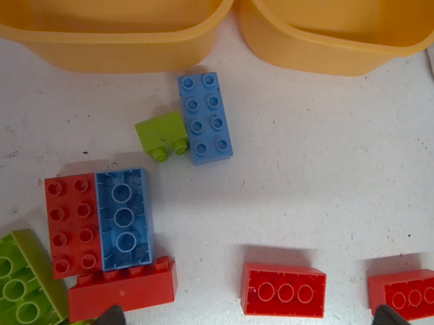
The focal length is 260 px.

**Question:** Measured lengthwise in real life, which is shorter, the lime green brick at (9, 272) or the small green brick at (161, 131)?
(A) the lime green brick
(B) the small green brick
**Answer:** (B)

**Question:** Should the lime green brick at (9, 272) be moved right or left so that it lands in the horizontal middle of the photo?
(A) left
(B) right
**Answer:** (B)

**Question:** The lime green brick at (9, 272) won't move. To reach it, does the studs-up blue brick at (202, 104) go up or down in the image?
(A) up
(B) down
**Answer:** (B)

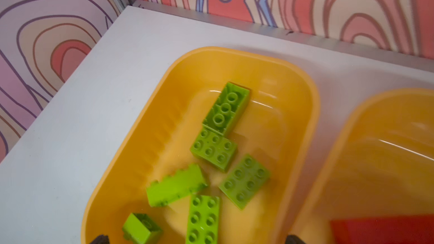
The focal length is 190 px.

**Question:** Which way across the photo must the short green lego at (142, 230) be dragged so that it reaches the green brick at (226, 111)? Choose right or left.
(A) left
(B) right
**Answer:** (B)

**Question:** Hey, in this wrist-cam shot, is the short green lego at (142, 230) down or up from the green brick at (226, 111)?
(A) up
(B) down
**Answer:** (B)

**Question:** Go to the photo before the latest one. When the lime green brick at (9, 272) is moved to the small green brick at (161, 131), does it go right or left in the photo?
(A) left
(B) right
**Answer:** (B)

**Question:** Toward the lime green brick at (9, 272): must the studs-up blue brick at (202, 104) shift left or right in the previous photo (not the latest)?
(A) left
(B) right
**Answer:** (A)

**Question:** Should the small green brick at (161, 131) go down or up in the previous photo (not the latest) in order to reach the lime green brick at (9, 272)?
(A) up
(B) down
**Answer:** (B)

